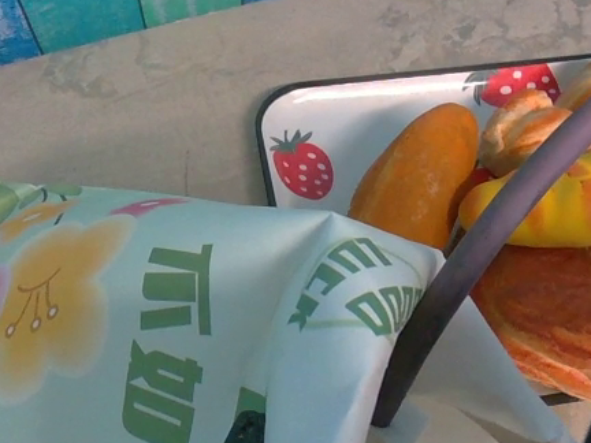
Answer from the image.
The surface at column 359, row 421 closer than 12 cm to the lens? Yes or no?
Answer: yes
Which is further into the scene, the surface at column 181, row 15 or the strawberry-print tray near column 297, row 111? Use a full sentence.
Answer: Of the two, the surface at column 181, row 15 and the strawberry-print tray near column 297, row 111, the farther is the surface at column 181, row 15.
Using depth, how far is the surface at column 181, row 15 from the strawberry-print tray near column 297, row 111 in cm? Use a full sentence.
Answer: Measured in 3D, the distance from the surface at column 181, row 15 to the strawberry-print tray near column 297, row 111 is 16.6 cm.
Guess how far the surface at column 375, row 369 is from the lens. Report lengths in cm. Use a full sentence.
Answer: The surface at column 375, row 369 lies at roughly 8.8 cm from the camera.
